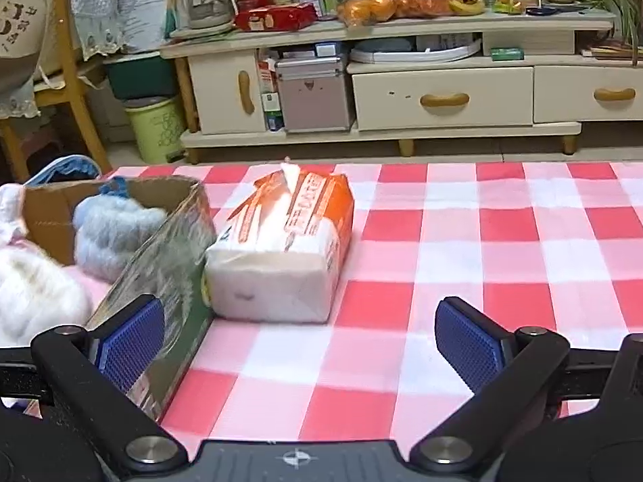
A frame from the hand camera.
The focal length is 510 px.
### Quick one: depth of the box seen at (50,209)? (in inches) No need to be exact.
16 inches.

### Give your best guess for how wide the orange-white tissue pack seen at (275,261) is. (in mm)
94 millimeters.

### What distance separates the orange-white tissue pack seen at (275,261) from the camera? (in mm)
362 millimeters.

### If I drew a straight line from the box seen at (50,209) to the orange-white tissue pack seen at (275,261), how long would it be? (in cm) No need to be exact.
22 centimeters.

